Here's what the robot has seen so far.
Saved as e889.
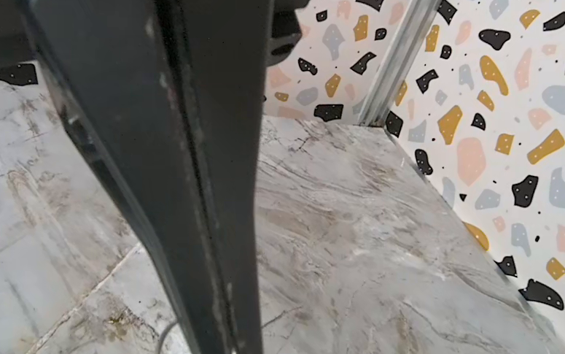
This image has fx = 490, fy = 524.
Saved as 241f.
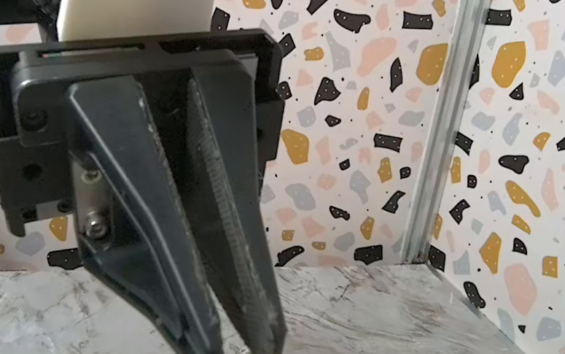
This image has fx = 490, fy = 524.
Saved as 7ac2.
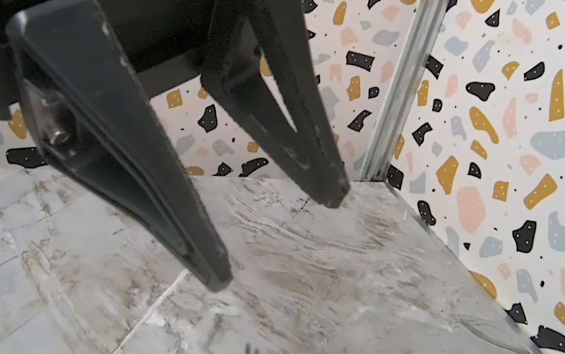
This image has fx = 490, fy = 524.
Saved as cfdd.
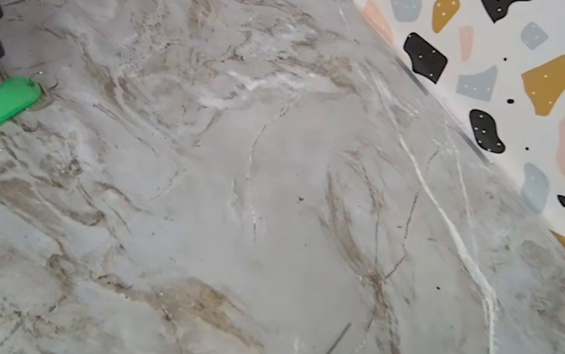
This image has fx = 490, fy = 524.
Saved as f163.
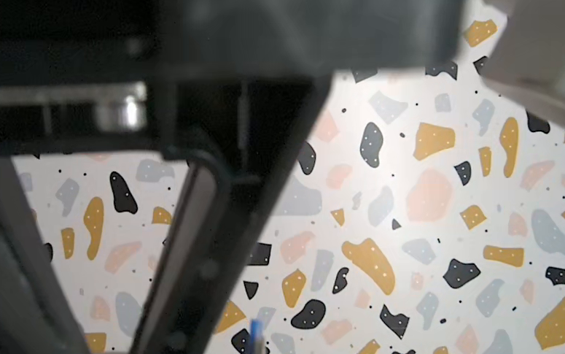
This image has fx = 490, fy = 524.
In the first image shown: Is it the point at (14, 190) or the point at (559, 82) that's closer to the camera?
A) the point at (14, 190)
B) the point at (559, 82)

A) the point at (14, 190)

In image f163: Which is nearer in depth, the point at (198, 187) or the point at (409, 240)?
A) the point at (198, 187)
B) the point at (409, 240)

A) the point at (198, 187)

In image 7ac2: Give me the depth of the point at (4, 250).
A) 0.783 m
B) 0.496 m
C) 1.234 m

B) 0.496 m

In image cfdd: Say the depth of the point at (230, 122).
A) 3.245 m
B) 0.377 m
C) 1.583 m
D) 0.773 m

B) 0.377 m

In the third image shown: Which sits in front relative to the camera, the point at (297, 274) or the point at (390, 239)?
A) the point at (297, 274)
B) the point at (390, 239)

A) the point at (297, 274)

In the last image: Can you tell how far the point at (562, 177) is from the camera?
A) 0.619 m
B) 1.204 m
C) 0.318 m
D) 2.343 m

A) 0.619 m

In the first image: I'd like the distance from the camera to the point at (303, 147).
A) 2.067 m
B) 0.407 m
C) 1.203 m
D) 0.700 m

D) 0.700 m

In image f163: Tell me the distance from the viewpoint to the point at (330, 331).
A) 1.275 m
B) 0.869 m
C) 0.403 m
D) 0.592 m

D) 0.592 m

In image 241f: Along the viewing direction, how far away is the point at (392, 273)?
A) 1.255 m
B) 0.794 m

B) 0.794 m

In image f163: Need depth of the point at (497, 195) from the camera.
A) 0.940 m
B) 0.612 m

B) 0.612 m

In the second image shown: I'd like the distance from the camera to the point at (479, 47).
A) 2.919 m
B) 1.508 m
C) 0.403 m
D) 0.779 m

D) 0.779 m

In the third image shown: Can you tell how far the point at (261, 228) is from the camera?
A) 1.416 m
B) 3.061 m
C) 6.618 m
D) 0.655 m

D) 0.655 m

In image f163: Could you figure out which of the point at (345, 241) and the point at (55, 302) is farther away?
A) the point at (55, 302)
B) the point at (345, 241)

B) the point at (345, 241)

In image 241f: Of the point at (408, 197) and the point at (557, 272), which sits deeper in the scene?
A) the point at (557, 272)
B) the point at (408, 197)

B) the point at (408, 197)

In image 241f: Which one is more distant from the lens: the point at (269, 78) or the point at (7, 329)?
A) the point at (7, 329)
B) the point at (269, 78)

A) the point at (7, 329)

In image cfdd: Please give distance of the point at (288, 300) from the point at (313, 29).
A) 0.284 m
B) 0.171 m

A) 0.284 m

